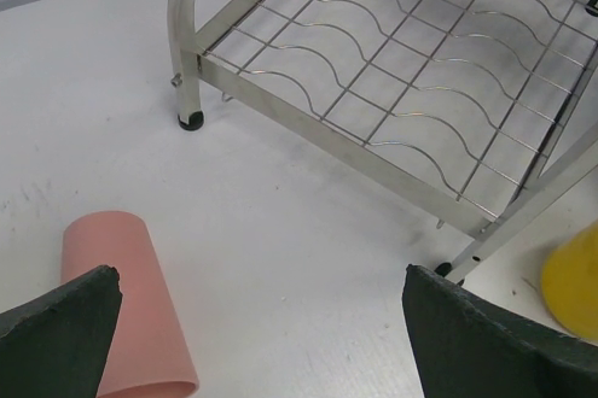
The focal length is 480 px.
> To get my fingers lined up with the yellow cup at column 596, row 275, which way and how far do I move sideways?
right: 220mm
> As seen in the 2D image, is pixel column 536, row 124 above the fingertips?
yes
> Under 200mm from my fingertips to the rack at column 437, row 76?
no
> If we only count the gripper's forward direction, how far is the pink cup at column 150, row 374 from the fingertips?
approximately 24mm
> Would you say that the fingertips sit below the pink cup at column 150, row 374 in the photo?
no
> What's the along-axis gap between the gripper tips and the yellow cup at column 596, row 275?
approximately 90mm
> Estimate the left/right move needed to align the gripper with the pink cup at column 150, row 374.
left: 66mm
